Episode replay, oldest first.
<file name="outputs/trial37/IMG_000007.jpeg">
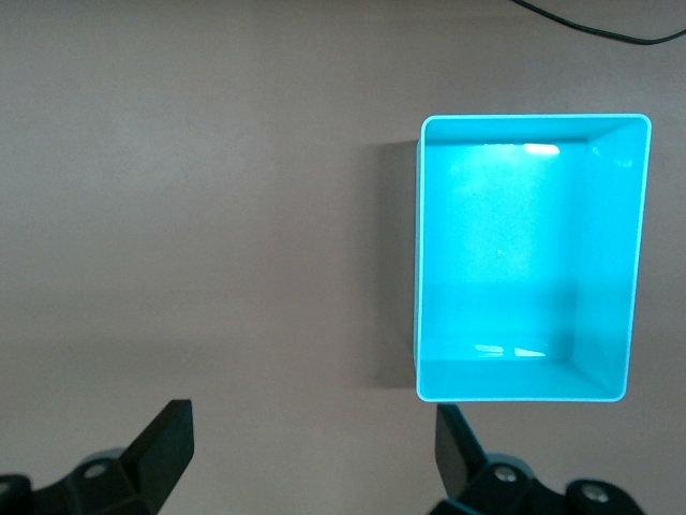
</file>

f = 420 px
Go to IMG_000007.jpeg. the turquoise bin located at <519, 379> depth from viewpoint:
527 millimeters.
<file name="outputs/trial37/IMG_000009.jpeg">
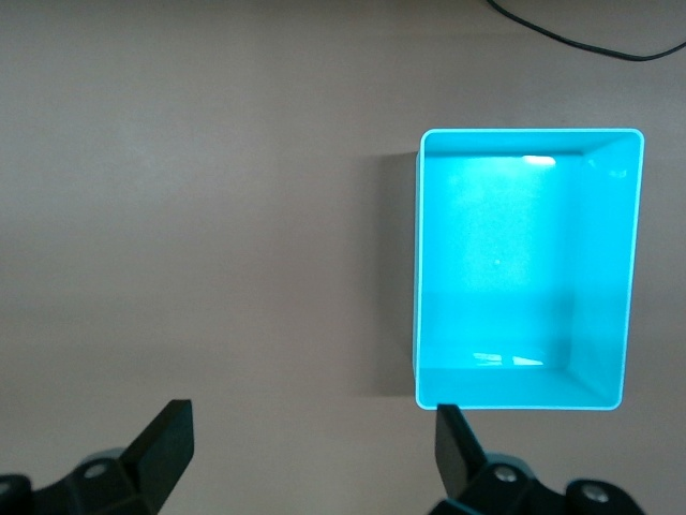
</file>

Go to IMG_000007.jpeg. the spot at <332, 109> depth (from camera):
533 millimeters.
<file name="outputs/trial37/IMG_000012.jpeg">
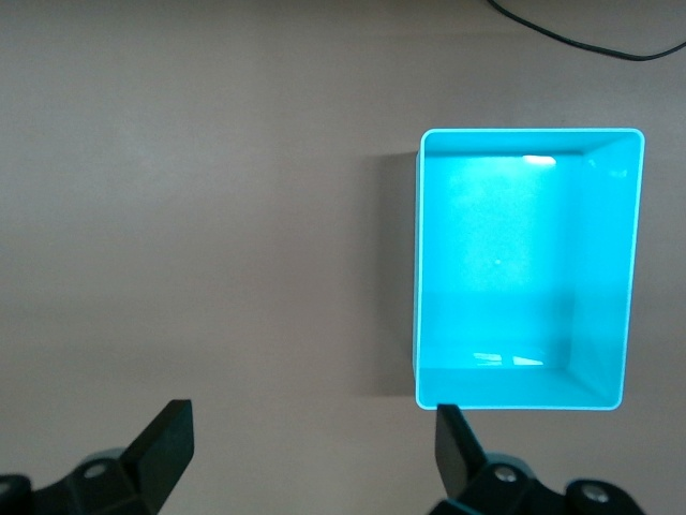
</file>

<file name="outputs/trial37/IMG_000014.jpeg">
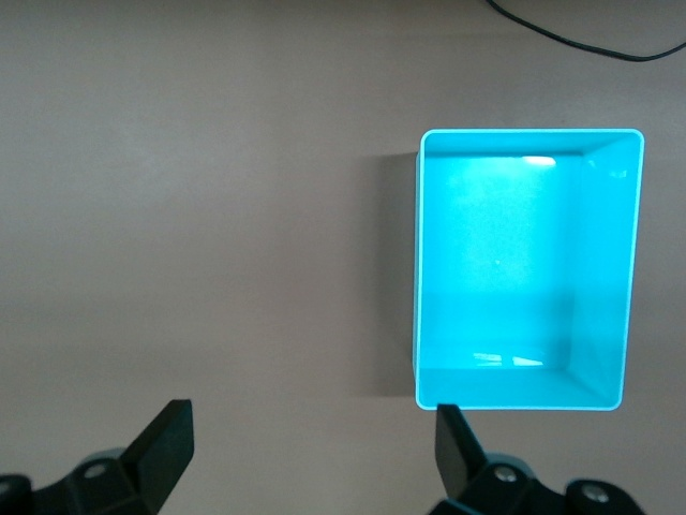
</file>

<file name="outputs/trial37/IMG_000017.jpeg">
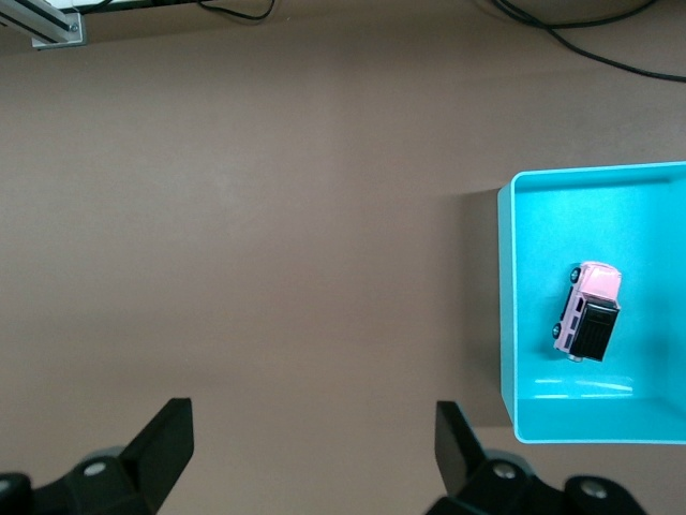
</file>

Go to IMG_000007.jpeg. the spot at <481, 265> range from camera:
560 millimeters.
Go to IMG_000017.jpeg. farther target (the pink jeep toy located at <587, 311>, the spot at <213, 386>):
The spot at <213, 386>.
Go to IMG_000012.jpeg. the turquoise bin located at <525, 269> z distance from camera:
565 millimeters.
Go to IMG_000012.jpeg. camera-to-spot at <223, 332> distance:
589 millimeters.
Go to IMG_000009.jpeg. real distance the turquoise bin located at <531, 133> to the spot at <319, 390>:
431 millimeters.
